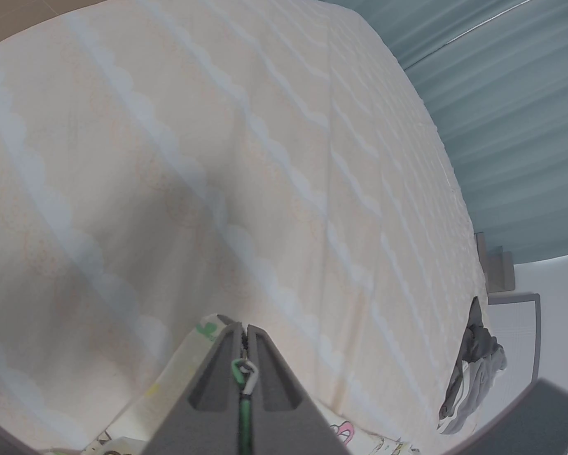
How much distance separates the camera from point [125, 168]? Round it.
0.10 m
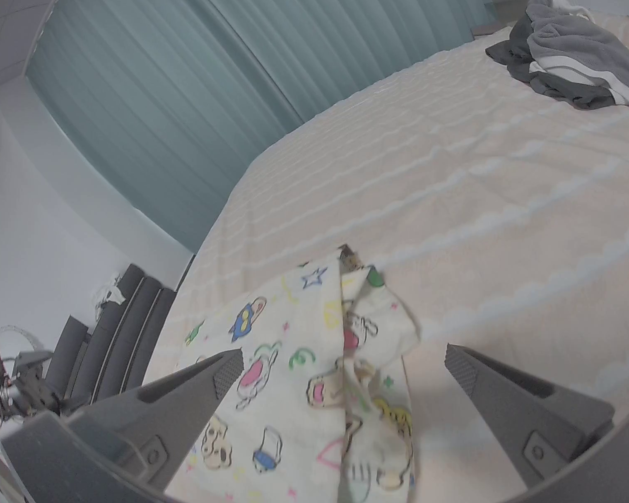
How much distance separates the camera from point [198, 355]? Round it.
0.23 m
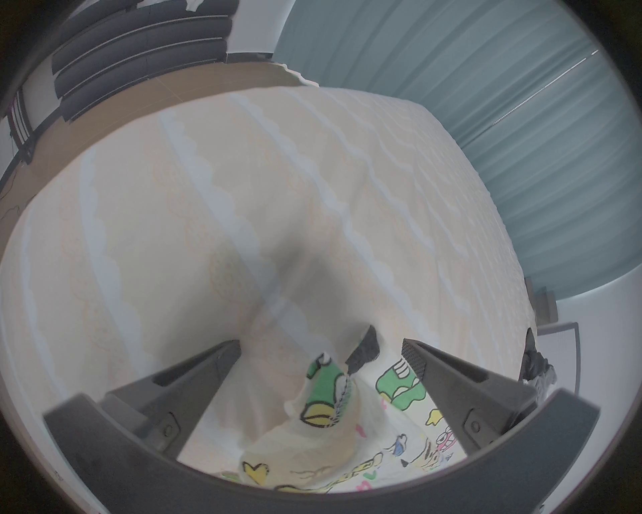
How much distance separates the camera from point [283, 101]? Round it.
0.16 m
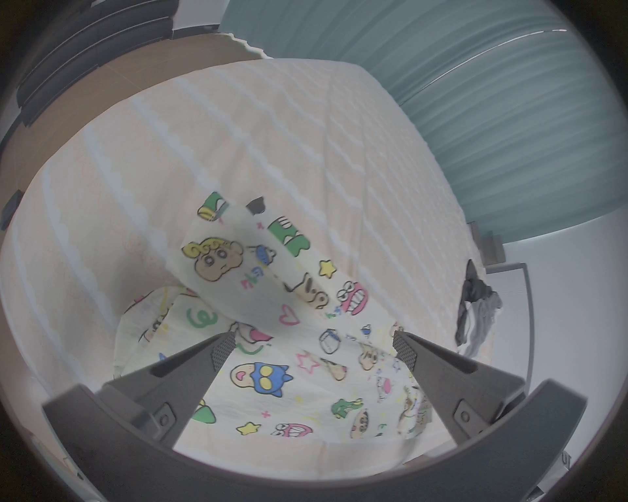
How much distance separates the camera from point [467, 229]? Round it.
0.94 m
